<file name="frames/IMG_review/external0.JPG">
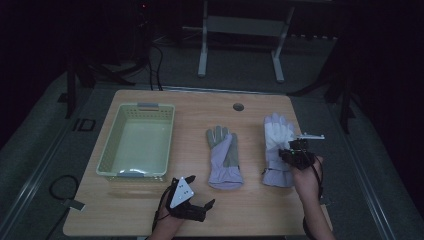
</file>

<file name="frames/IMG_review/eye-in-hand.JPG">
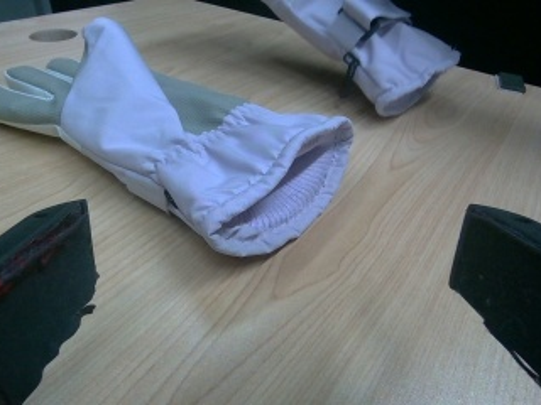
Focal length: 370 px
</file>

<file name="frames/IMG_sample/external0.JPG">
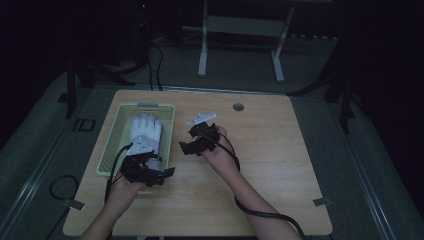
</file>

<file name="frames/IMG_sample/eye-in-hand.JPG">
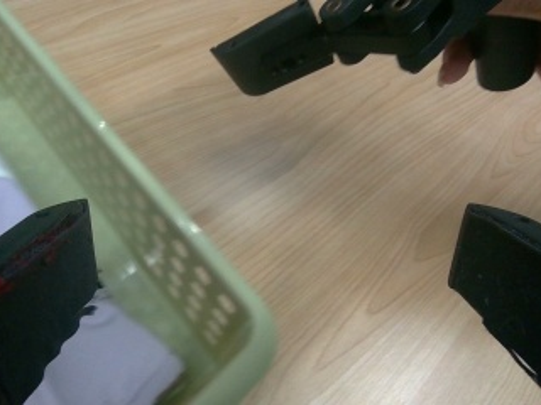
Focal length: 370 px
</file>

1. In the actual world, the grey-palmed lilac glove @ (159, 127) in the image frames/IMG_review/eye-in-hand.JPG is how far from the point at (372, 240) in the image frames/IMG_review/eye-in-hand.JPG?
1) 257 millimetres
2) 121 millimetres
2
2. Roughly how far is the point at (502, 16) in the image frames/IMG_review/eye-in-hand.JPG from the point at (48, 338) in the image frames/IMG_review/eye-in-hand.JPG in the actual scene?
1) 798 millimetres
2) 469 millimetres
2
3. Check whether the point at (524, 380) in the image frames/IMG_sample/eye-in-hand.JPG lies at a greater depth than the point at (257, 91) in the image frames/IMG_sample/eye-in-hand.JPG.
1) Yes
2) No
1
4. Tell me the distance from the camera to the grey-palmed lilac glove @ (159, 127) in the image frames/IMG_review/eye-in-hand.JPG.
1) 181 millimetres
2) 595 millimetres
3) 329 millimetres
1
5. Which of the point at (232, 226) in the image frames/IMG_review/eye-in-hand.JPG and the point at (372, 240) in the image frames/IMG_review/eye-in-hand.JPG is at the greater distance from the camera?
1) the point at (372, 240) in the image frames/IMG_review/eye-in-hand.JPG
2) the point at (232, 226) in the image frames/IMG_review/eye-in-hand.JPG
1
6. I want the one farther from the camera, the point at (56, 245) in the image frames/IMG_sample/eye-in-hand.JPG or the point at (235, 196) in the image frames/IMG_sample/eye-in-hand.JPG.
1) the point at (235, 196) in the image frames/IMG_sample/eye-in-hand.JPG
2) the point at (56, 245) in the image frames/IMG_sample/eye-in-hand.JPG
1
